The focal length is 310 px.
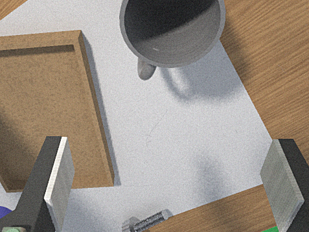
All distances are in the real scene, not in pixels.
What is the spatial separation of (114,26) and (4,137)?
21.4cm

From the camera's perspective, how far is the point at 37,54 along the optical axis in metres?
0.331

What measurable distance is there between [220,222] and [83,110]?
322 millimetres

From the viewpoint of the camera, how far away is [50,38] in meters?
0.307

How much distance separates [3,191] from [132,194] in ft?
0.650

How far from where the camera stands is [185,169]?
45.8 centimetres

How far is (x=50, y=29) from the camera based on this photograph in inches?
12.48

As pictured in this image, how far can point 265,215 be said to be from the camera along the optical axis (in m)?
0.538

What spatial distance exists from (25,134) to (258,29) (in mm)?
306

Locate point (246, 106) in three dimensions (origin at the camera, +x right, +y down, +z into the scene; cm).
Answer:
(11.1, -1.2, 38.6)

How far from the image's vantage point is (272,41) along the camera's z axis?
1.091ft

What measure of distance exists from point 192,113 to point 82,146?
5.97 inches

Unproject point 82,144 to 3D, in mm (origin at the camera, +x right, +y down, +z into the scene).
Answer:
(-96, 38, 417)

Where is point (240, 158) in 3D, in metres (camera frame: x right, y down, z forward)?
(0.121, 0.059, 0.445)

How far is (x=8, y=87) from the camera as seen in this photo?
356 millimetres

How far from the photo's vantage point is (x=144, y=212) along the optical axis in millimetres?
523

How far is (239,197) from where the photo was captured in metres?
0.504
